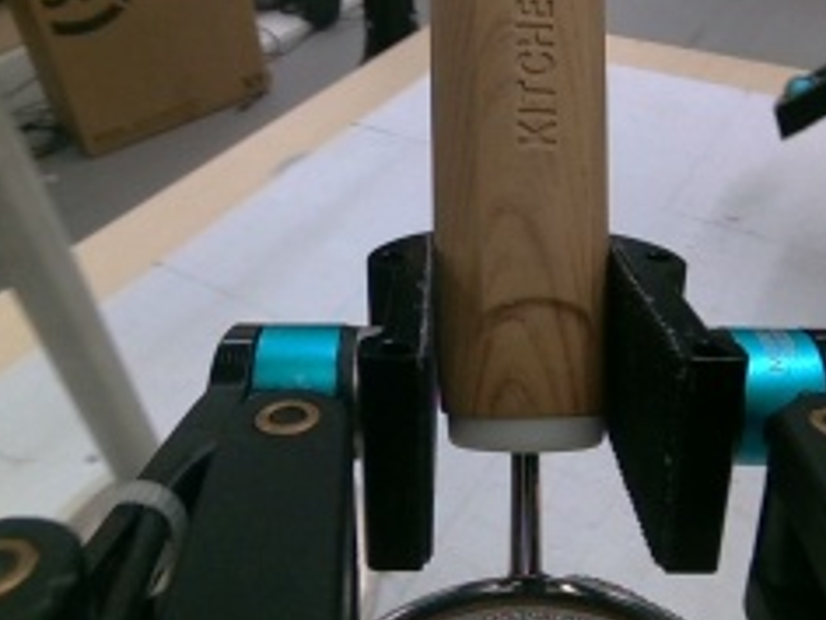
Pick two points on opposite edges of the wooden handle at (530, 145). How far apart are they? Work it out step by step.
Real size ~ 1.9 cm
Endpoints: (437, 147), (605, 145)
Apparent size = sqrt((605 - 437)**2 + (147 - 145)**2) = 168 px
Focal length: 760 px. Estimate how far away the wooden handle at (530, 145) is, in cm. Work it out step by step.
Distance from the camera = focal length * real size / apparent size = 760 * 1.9 / 168 = 8.6 cm
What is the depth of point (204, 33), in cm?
189.2
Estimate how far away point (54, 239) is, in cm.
19.5
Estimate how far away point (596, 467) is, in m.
0.340
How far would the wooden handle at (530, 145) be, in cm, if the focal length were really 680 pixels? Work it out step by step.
Distance from the camera = focal length * real size / apparent size = 680 * 1.9 / 168 = 7.7 cm
